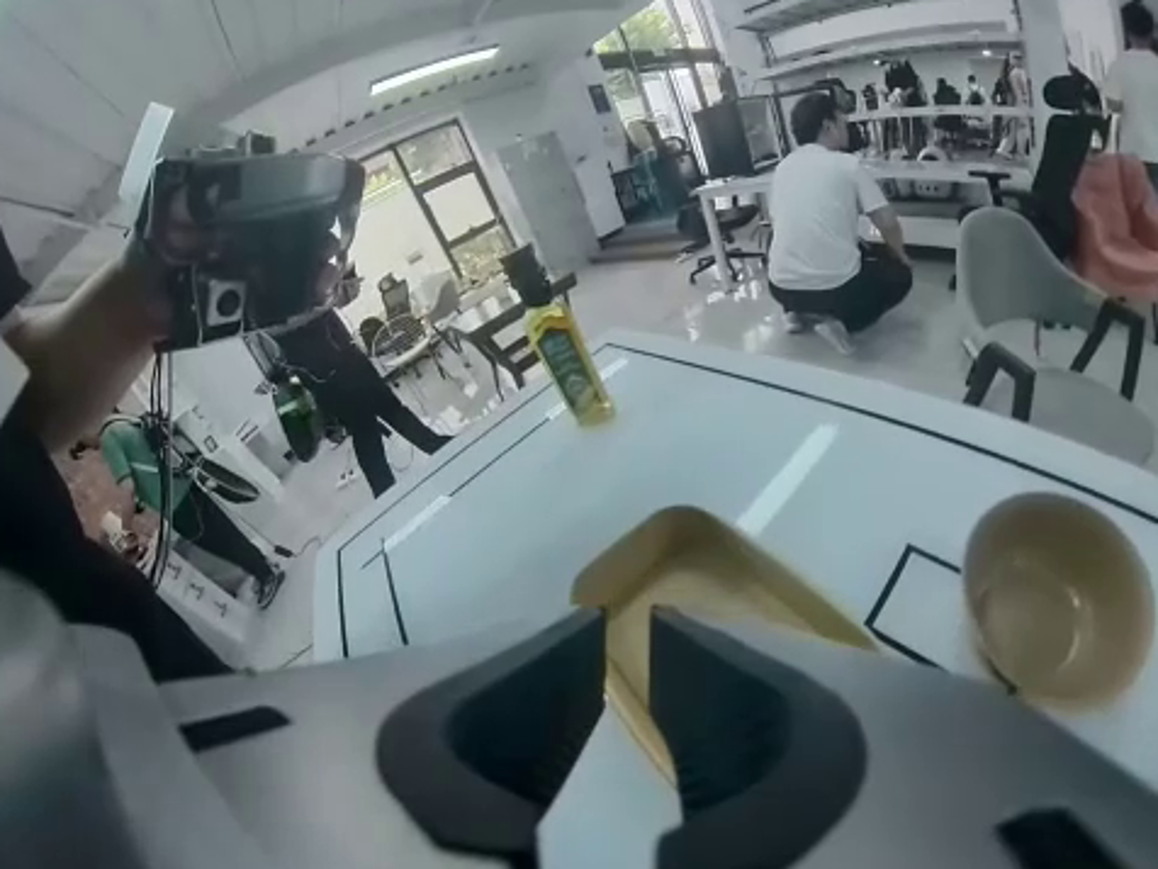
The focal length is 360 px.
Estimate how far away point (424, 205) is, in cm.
395.0
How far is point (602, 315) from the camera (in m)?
3.159
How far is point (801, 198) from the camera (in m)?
1.281
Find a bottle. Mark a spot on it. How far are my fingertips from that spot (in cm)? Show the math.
Where the fingertips would meet: at (601, 596), depth ≈ 10.7 cm
Bottle: at (555, 337), depth ≈ 36.5 cm
Ahead = object depth - fingertip depth = 36.5 - 10.7 = 25.8 cm
Right of the fingertips ≈ -6.3 cm
Down from the fingertips ≈ -14.2 cm
Straight-line distance = √(ahead² + right² + down²) = √(25.8² + (-6.3)² + (-14.2)²) = 30.1 cm
